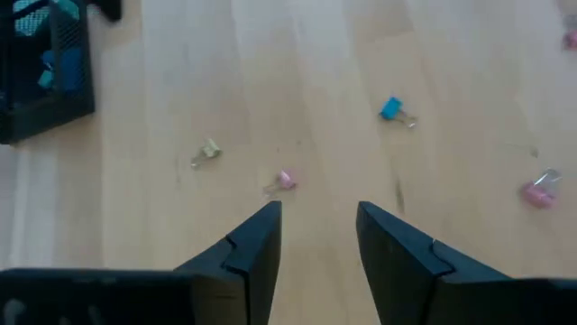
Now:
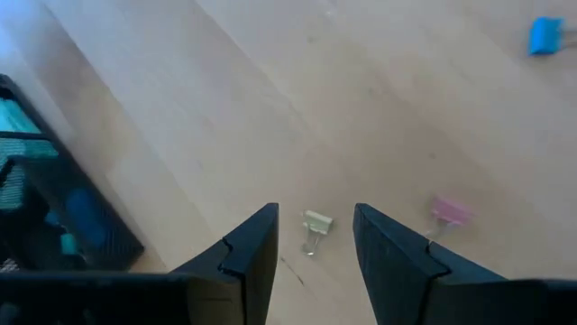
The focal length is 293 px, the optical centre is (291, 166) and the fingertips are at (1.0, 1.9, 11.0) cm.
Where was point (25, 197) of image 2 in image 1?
[38, 32]
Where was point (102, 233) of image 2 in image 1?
[73, 83]
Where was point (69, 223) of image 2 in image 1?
[56, 66]
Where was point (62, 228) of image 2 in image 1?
[48, 67]
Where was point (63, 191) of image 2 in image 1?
[67, 44]
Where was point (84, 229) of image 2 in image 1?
[63, 75]
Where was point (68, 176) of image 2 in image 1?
[76, 36]
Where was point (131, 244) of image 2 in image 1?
[88, 100]
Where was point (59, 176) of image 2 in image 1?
[71, 33]
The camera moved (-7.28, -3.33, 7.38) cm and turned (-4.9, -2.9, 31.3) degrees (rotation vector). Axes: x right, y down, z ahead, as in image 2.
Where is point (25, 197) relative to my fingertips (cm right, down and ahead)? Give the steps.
Same point in image 1: (38, 32)
Lens distortion: small
Corrected for the turn = (38, 32) rotated by (4.9, 2.9, -31.3) degrees = (20, 155)
Shift in y = 155 - 197 = -42 px
Pixels from centre = 155 - 166 = -11 px
Depth = (focal length · move down - pixels from centre · move ahead) / shift = (293 · (-3.33) - (-11) · 7.38) / (-42) = (-975.69 - (-81.18)) / (-42) = -894.51 / (-42) = 21.3 cm
Right of the camera ≈ -19.6 cm
Down from the camera ≈ 2.3 cm
Offset = (right, down, depth) - fingertips = (-19.6, 2.3, 21.3) - (1.0, 1.9, 11.0) = (-20.6, 0.4, 10.3) cm
Would the fingertips close on that exact spot? no
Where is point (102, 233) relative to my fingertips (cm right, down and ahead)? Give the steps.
Same point in image 1: (73, 83)
Lens distortion: small
Corrected for the turn = (73, 83) rotated by (4.9, 2.9, -31.3) degrees = (75, 180)
Shift in y = 180 - 233 = -53 px
Pixels from centre = 180 - 166 = 14 px
Depth = (focal length · move down - pixels from centre · move ahead) / shift = (293 · (-3.33) - 14 · 7.38) / (-53) = (-975.69 - 103.32) / (-53) = -1079.01 / (-53) = 20.4 cm
Right of the camera = (x - centre x) · depth / focal length = (102 - 291) · 20.4 / 293 = -13.2 cm
Down from the camera = (y - centre y) · depth / focal length = (233 - 166) · 20.4 / 293 = 4.7 cm
Offset = (right, down, depth) - fingertips = (-13.2, 4.7, 20.4) - (1.0, 1.9, 11.0) = (-14.2, 2.8, 9.4) cm
Would the fingertips close on that exact spot? no
